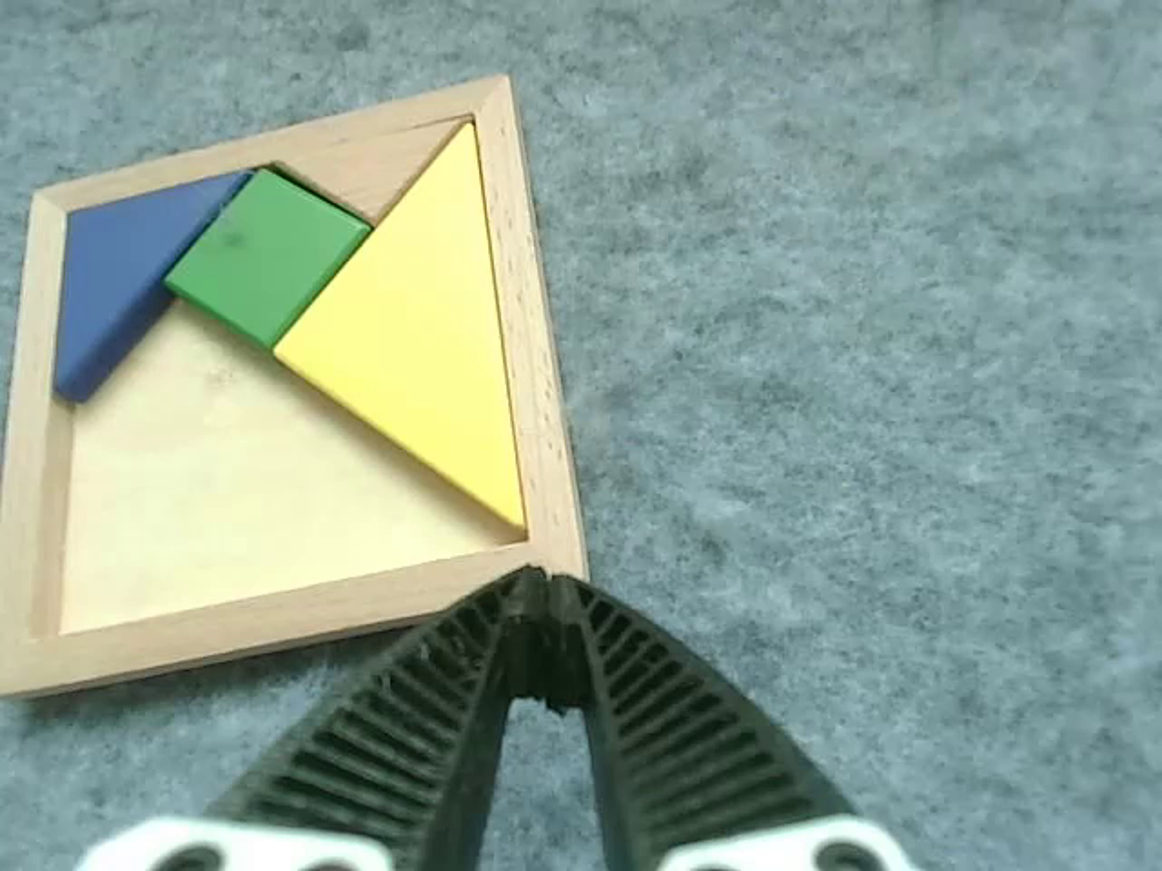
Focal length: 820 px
**Question:** With the square wooden tray at pixel column 200, row 516 as the fixed target, is the green square at pixel column 280, row 240 moved down or up in the image?
A: down B: up
**Answer:** A: down

**Question:** Is the width of the green square at pixel column 280, row 240 greater than 0.08 meters?
A: No B: Yes
**Answer:** A: No

**Question:** I need the square wooden tray at pixel column 200, row 516 at the yellow triangle at pixel column 396, row 336. Do I move it left or right in the picture?
A: left B: right
**Answer:** B: right

**Question:** Which way sideways should the green square at pixel column 280, row 240 move so that it sits halfway across the photo horizontally?
A: right B: left
**Answer:** A: right

**Question:** For a robot that picked up the yellow triangle at pixel column 396, row 336, which way would it carry it to reach the dark blue triangle at pixel column 122, row 245, left or right in the frame?
A: right B: left
**Answer:** B: left

**Question:** Image-space vertical direction needed to move the square wooden tray at pixel column 200, row 516 onto the dark blue triangle at pixel column 122, row 245: up or down?
A: up B: down
**Answer:** A: up

**Question:** Picture-wise, does getting the yellow triangle at pixel column 396, row 336 to the square wooden tray at pixel column 200, row 516 require moving it down or up?
A: up B: down
**Answer:** B: down

